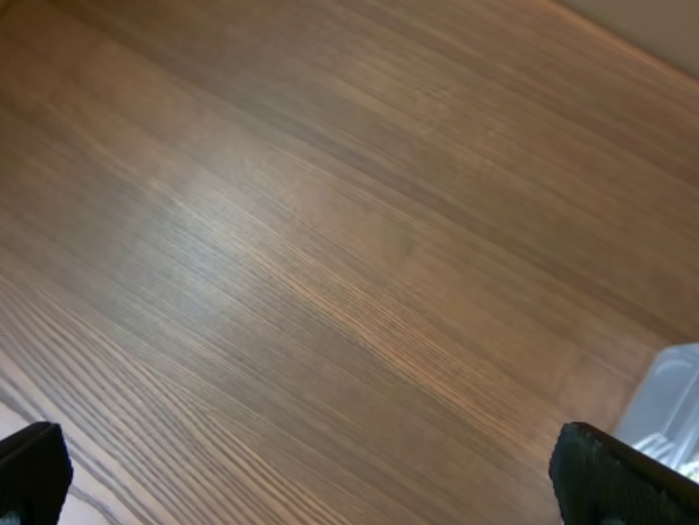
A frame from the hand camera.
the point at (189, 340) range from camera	42.5 centimetres
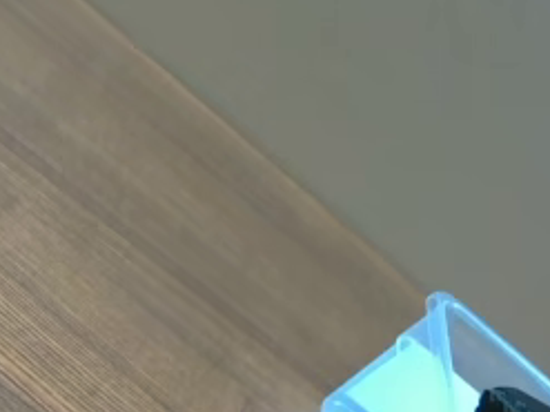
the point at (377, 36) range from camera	59.9 centimetres
